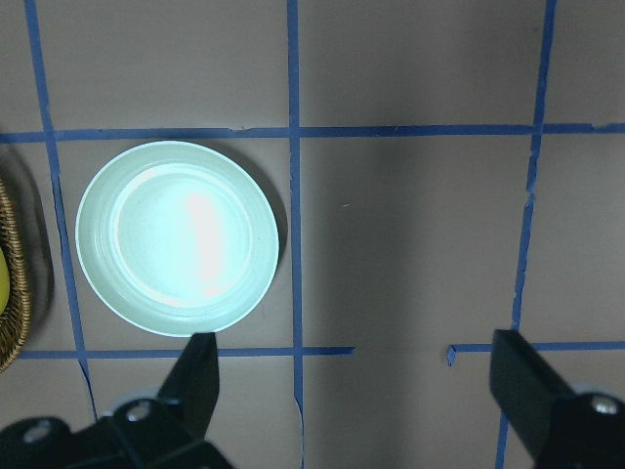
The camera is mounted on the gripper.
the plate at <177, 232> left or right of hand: left
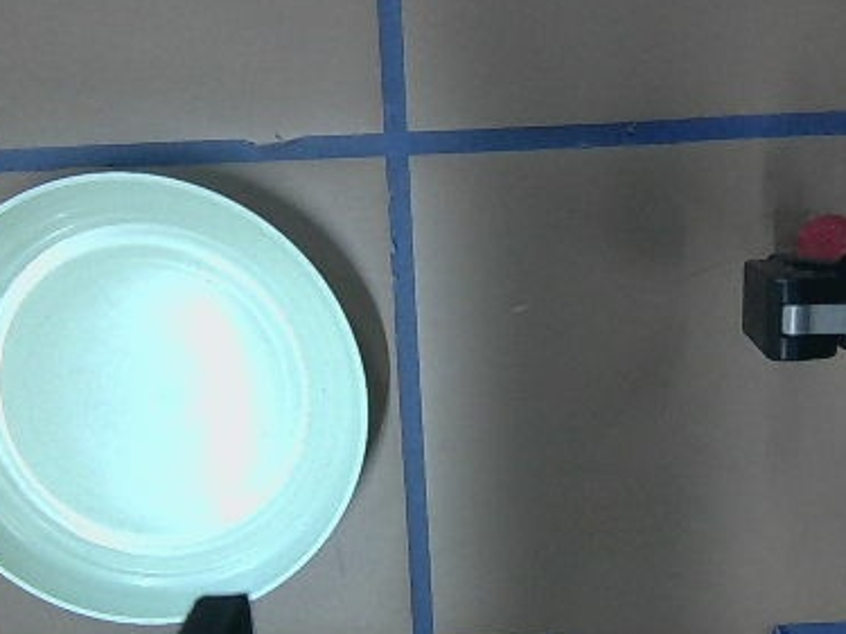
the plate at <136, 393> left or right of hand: left
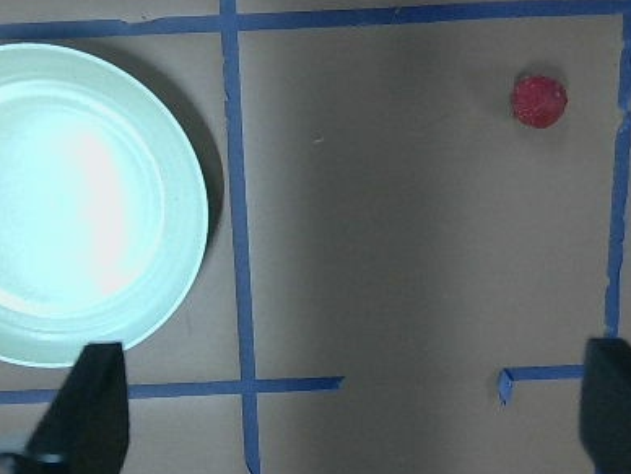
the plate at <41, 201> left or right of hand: left
